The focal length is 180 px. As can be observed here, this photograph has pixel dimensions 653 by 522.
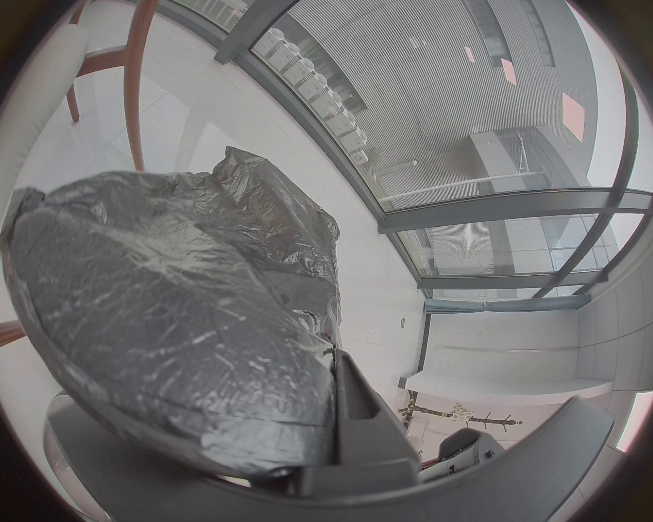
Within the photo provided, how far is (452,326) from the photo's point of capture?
102.53 inches

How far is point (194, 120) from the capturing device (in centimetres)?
37.1

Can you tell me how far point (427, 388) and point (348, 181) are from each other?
8.504ft

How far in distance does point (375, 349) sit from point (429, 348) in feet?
7.27

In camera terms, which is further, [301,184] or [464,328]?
[464,328]

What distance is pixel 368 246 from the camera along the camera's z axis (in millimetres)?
1165

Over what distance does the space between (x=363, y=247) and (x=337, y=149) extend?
597mm

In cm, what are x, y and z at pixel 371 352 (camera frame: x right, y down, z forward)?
(33.7, 69.5, 122.1)

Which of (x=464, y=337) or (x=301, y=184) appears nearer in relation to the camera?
(x=301, y=184)

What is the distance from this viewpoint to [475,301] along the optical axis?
237.2 centimetres

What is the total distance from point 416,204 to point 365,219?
17.78 inches

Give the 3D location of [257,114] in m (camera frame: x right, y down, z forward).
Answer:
(-0.273, -0.580, 0.538)

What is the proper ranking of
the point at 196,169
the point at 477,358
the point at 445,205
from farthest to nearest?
1. the point at 477,358
2. the point at 445,205
3. the point at 196,169

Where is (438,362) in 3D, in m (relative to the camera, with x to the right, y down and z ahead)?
(1.961, 1.786, 2.517)

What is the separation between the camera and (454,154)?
0.77 meters

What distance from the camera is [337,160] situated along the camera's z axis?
0.86m

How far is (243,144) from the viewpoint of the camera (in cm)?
50.8

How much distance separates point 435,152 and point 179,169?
3.858 ft

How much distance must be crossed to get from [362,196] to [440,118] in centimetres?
63.5

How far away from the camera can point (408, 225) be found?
4.028 feet

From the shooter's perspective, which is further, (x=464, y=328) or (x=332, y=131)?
(x=464, y=328)

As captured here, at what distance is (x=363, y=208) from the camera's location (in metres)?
1.12

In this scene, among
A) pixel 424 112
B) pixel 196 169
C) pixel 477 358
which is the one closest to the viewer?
pixel 196 169
